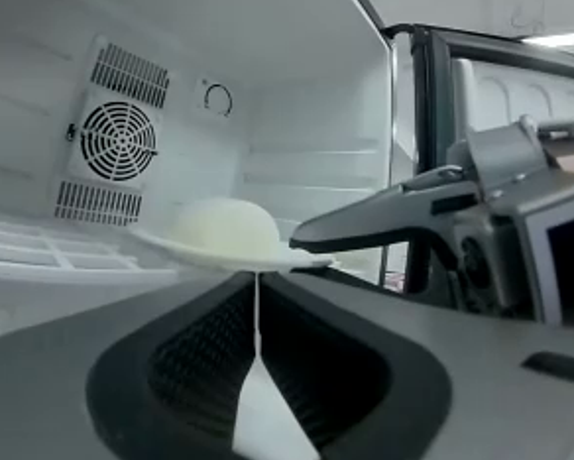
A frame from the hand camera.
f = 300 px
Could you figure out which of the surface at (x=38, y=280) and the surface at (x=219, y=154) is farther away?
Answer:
the surface at (x=219, y=154)
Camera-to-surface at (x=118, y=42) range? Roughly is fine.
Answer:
22 cm
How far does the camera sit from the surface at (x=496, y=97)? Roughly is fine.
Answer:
26 cm
